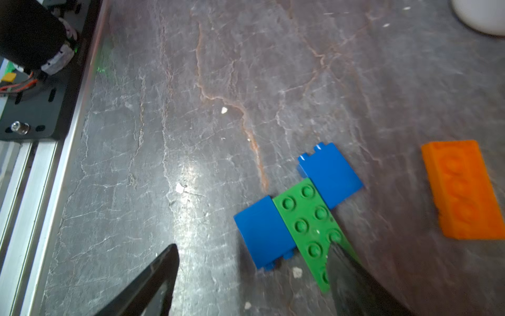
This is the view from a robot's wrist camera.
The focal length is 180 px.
The horizontal and vertical correction to target the long orange brick is 0.150 meters right and 0.008 meters up.
To line up with the green lego at (307, 217), the gripper must shift right.
The axial distance from the jaws to the green lego at (307, 217) is 0.030 meters.
Looking down the gripper's axis, the fingertips are behind the blue lego at (265, 234) by 0.028 meters.
Relative to the end effector, the blue lego at (265, 234) falls on the right.
